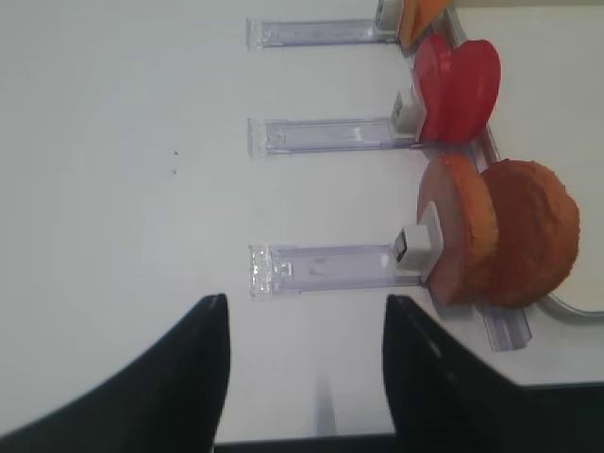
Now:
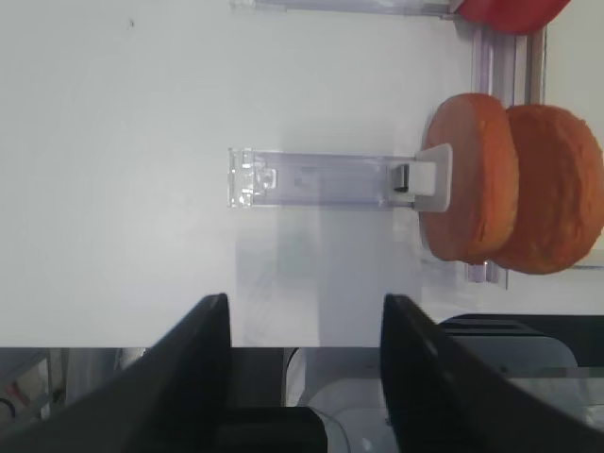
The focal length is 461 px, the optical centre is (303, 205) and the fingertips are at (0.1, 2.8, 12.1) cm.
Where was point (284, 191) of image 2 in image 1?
[300, 279]
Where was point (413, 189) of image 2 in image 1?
[411, 245]
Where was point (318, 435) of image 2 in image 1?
out of view
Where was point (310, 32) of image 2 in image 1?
[311, 166]
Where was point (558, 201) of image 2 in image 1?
[534, 214]
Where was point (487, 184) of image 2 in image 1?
[462, 197]
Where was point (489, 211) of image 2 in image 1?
[471, 216]
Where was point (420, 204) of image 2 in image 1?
[424, 269]
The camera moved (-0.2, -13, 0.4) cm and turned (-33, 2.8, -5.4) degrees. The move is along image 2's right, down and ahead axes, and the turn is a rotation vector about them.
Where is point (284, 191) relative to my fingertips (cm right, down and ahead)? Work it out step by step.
Match in image 1: (300, 279)
Lens distortion: small
Without the rotation = (300, 279) rotated by (33, -2.8, 5.4) degrees = (282, -1)
Disparity in y = -1 - 191 = -192 px
Pixels from centre = -1 - 205 = -206 px
Depth = (focal length * move down - pixels from centre * move ahead) / disparity = (461 * (-13) - (-206) * 0.4) / (-192) = (-5993 - (-82.4)) / (-192) = -5910.6 / (-192) = 30.8 cm
Right of the camera = (x - centre x) * depth / focal length = (284 - 303) * 30.8 / 461 = -1.3 cm
Down from the camera = (y - centre y) * depth / focal length = (191 - 205) * 30.8 / 461 = -0.9 cm
Offset = (right, down, depth) - fingertips = (-1.3, -0.9, 30.8) - (0.1, 2.8, 12.1) = (-1.4, -3.7, 18.7) cm
Would the fingertips close on that exact spot? no
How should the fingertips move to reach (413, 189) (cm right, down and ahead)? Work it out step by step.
Match in image 1: (411, 245)
Lens distortion: small
Without the rotation = (411, 245) rotated by (33, -2.8, 5.4) degrees = (407, -28)
Disparity in y = -28 - 189 = -217 px
Pixels from centre = -28 - 205 = -233 px
Depth = (focal length * move down - pixels from centre * move ahead) / disparity = (461 * (-13) - (-233) * 0.4) / (-217) = (-5993 - (-93.2)) / (-217) = -5899.8 / (-217) = 27.2 cm
Right of the camera = (x - centre x) * depth / focal length = (413 - 303) * 27.2 / 461 = 6.5 cm
Down from the camera = (y - centre y) * depth / focal length = (189 - 205) * 27.2 / 461 = -0.9 cm
Offset = (right, down, depth) - fingertips = (6.5, -0.9, 27.2) - (0.1, 2.8, 12.1) = (6.4, -3.7, 15.1) cm
Would the fingertips close on that exact spot? no
